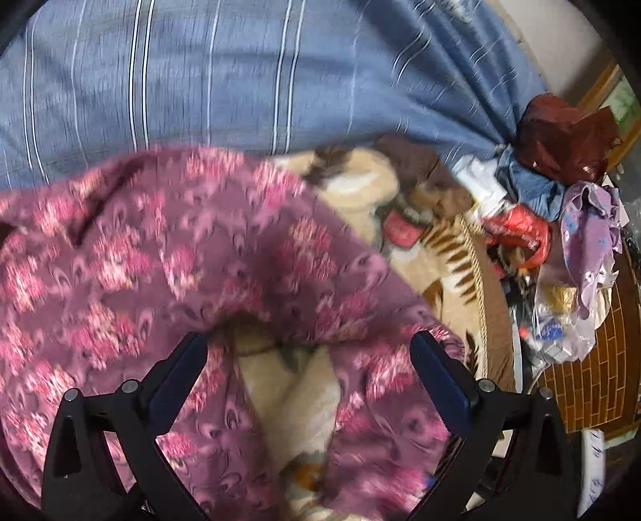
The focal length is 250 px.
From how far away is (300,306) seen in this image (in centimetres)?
22.0

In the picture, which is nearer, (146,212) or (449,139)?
(146,212)

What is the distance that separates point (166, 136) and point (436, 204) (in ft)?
1.09

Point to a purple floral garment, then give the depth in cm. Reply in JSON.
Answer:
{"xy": [160, 261], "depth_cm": 19.0}

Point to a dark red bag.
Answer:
(561, 140)

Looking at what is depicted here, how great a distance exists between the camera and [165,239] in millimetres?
197

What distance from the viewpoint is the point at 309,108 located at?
0.765ft

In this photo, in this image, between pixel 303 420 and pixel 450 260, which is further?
pixel 450 260

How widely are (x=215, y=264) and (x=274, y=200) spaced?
3.56 inches

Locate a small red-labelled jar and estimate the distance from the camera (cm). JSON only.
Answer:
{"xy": [401, 229], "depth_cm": 30.2}

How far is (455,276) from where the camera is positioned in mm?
296

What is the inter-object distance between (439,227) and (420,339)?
0.872 ft

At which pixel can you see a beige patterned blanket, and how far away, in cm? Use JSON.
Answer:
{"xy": [289, 401], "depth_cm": 18.8}

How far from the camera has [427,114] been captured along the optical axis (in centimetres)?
29.3

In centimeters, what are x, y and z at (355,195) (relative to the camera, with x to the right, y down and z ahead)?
(5.4, -8.2, 28.7)

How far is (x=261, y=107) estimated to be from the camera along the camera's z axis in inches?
8.63

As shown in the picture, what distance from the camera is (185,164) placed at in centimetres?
22.1

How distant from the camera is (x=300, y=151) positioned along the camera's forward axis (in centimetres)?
26.9

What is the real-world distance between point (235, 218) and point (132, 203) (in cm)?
11.5

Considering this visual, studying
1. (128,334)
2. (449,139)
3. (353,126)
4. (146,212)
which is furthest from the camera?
(449,139)

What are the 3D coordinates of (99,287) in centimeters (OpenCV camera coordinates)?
(-19.4, 2.2, 16.5)

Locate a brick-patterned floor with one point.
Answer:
(581, 381)
